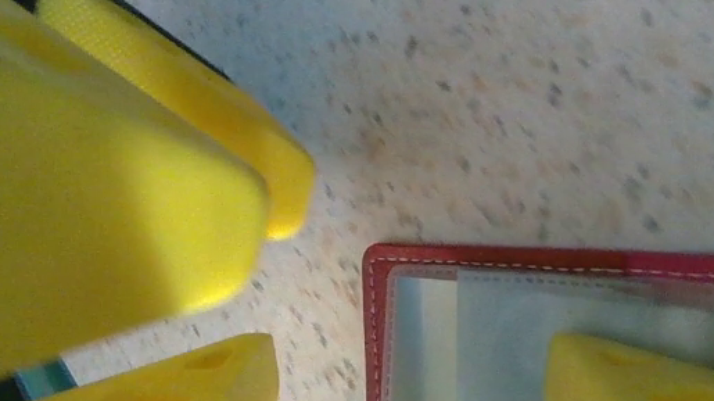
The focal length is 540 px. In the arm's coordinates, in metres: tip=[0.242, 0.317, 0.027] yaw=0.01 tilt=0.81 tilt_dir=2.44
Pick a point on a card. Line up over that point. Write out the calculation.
Card: pixel (506, 375)
Going straight down, the gripper lands at: (466, 336)
Error right in the image ≈ 0.010 m
Error up in the image ≈ -0.005 m
Image right, in the arm's axes = (cos(yaw), sin(yaw)) = (cos(0.01), sin(0.01)) = (1.000, 0.010)
Image up, in the arm's axes = (-sin(yaw), cos(yaw)) = (-0.010, 1.000)
Move = error right × image right + error up × image up = 0.010 × (1.000, 0.010) + (-0.005) × (-0.010, 1.000) = (0.010, -0.005) m
Target = tip + move = (0.242, 0.317) + (0.010, -0.005) = (0.252, 0.312) m
Distance to move = √(0.010² + (-0.005)²) = 0.011 m
Lined up before moving (within 0.02 m)? 0.011 < 0.02, so yes
